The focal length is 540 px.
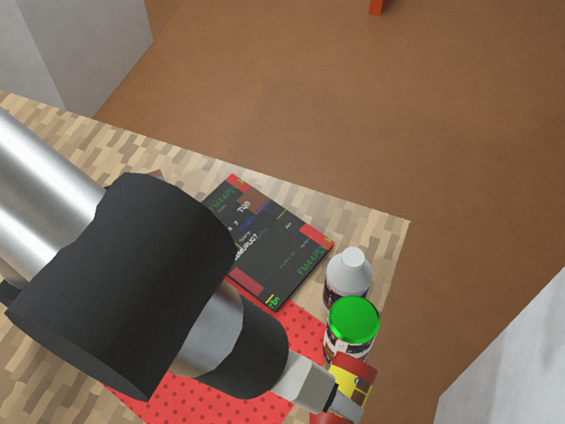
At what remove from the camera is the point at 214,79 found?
2.266 m

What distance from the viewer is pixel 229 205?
911 mm

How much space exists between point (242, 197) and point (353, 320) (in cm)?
33.1

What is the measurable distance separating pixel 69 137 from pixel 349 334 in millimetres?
659

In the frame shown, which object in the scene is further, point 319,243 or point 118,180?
point 319,243

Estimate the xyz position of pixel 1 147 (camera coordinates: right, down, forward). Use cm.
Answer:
(-16.6, -3.8, 31.6)

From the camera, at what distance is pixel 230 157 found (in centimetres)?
203.2

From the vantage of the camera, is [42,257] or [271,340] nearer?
[42,257]

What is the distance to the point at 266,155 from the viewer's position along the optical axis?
2038 millimetres

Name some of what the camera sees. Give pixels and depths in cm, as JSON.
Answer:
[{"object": "bottle", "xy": [346, 276], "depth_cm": 71.8}, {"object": "can", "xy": [350, 328], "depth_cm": 67.4}, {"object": "book", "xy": [266, 242], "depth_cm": 87.2}]

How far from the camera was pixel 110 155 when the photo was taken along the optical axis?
984 mm

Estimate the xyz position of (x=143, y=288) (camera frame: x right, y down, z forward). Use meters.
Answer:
(-0.073, 0.040, 0.280)

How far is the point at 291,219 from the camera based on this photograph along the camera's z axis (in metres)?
0.896

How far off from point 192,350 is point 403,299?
1469 mm

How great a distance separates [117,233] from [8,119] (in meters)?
0.121

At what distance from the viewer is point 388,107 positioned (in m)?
2.180

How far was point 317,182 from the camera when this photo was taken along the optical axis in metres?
1.970

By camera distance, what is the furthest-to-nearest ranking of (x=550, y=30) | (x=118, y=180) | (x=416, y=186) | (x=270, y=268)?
(x=550, y=30) > (x=416, y=186) > (x=270, y=268) > (x=118, y=180)
